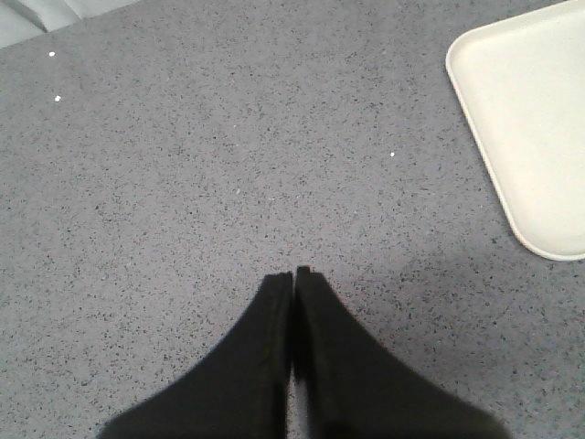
- Please report the distance between the lens and the spot at pixel (179, 231).
A. 22.6 centimeters
B. 12.2 centimeters
C. 41.7 centimeters
D. 77.0 centimeters
- C. 41.7 centimeters
- Which of the spot at pixel (235, 350) and the spot at pixel (265, 236) is the camera farther from?
A. the spot at pixel (265, 236)
B. the spot at pixel (235, 350)
- A. the spot at pixel (265, 236)
- I want to know how far the spot at pixel (97, 183) is from the spot at pixel (15, 208).
A. 9.6 centimeters
B. 5.3 centimeters
- A. 9.6 centimeters
- What's the distance from my viewpoint to the spot at pixel (97, 183)?
A. 95.1 centimeters
B. 194.2 centimeters
C. 46.5 centimeters
- C. 46.5 centimeters
- The spot at pixel (152, 302) or the spot at pixel (15, 208), farther from camera?
A. the spot at pixel (15, 208)
B. the spot at pixel (152, 302)
- A. the spot at pixel (15, 208)
- What's the z-distance of the spot at pixel (383, 30) from the camera?
A. 30.8 centimeters
B. 45.4 centimeters
C. 66.7 centimeters
D. 98.1 centimeters
- B. 45.4 centimeters
